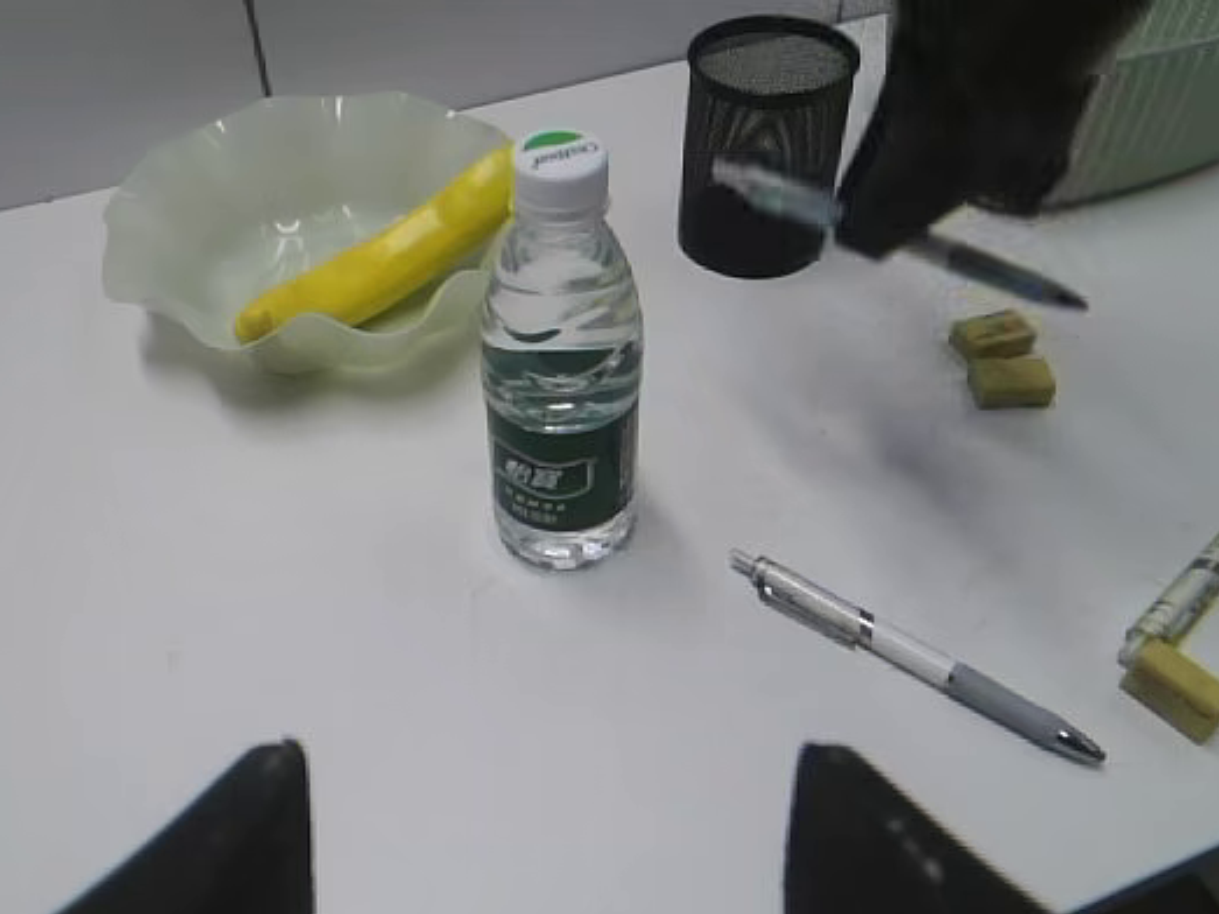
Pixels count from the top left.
Query: In a horizontally flipped print of this photo, which half, right or left, should you tell a friend to check for the yellow eraser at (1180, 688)?
Result: left
Query: A vertical line starts at the photo's centre and slides sideways. To reach a side edge without ever crossing the yellow eraser, which way should it slide, left or right?
Result: left
Query: Scanning this photo from bottom to top, which of the bottle at (562, 327) or the yellow eraser do you reach last?
Result: the bottle
Query: Starting a slow downward pan at the top of the picture, which would a viewer see before the other: the yellow eraser or the bottle at (562, 327)?
Result: the bottle
Query: Suppose the bottle at (562, 327) and the yellow eraser traded containers that were each made to measure. Which would end up with spare room, the yellow eraser or the bottle at (562, 327)?
Result: the yellow eraser
Query: If the left arm grips the bottle at (562, 327) across its width and the right arm grips the yellow eraser the same way, which arm's gripper is open narrower, right arm or left arm?
Result: right arm
